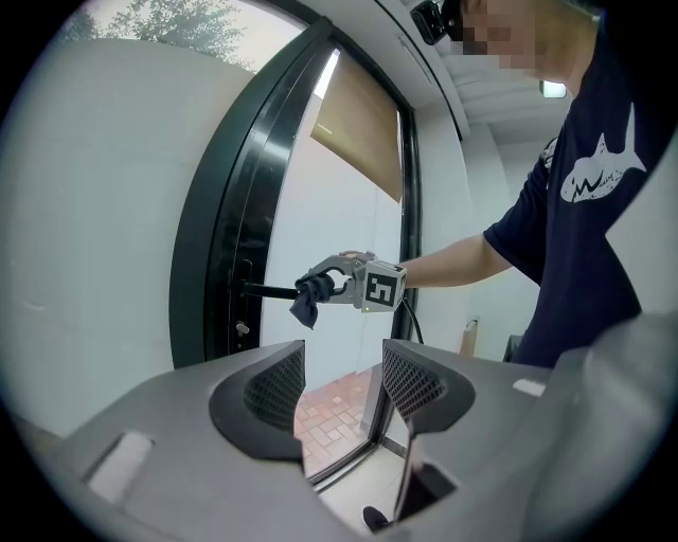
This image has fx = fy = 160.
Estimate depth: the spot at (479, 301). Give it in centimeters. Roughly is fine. 90 cm
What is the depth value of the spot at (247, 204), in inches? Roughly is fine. 12 in
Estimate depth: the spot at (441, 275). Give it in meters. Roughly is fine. 0.31 m
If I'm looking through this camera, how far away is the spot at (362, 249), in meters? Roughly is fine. 0.61 m
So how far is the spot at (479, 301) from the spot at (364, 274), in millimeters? 1141 mm
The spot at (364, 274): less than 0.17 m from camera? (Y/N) N
